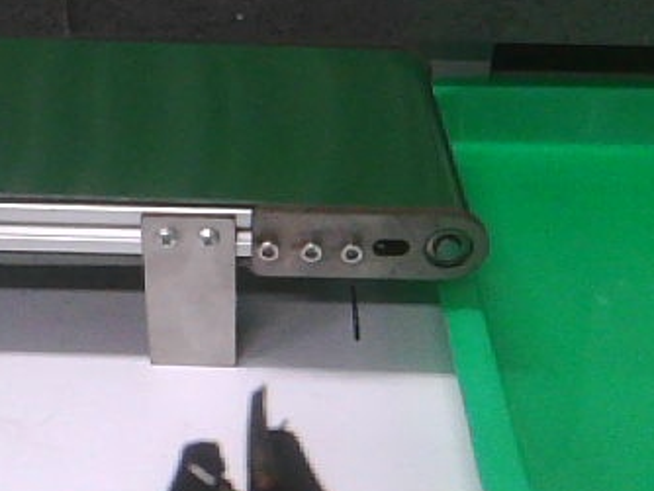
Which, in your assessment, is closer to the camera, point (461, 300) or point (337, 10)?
point (461, 300)

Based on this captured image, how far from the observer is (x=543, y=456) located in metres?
0.339

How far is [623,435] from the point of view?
0.350 m

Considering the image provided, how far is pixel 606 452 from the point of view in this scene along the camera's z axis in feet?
1.122

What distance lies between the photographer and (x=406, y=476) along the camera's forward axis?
1.075 ft

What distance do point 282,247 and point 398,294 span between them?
0.089m

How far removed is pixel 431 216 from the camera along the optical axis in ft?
1.095

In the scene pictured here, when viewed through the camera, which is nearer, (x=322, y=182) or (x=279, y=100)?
(x=322, y=182)

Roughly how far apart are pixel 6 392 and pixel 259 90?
16.6 cm

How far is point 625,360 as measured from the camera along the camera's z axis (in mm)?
383

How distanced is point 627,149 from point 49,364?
0.331 m

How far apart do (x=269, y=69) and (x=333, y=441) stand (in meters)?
0.178

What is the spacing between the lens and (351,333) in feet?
1.277

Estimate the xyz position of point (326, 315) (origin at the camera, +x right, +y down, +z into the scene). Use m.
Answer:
(-0.001, 0.029, 0.398)

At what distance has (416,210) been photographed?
33.6cm

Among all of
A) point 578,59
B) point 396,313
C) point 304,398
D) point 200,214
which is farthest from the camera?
point 578,59

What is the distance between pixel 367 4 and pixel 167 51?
0.370ft

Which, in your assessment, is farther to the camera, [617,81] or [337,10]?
[617,81]

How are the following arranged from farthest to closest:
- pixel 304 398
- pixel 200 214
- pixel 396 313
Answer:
pixel 396 313, pixel 304 398, pixel 200 214

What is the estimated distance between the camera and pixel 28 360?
0.364 metres

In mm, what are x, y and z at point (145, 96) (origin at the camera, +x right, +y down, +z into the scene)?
(-77, -63, 405)

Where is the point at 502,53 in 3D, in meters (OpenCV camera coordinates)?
(0.092, -0.102, 0.526)

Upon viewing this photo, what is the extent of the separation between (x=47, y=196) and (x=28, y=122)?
0.203ft
